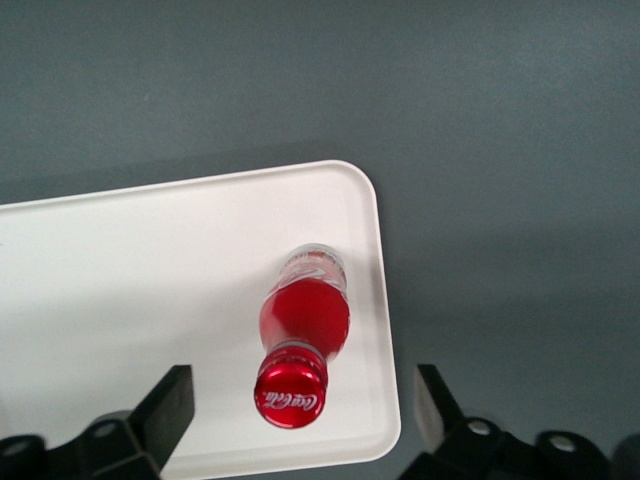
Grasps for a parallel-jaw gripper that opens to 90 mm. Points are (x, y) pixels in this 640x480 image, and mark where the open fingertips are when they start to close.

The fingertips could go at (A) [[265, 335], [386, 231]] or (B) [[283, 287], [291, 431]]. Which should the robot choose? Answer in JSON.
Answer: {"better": "B", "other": "finger_hits_object"}

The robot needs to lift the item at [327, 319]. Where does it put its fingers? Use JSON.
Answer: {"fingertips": [[241, 335], [350, 344]]}

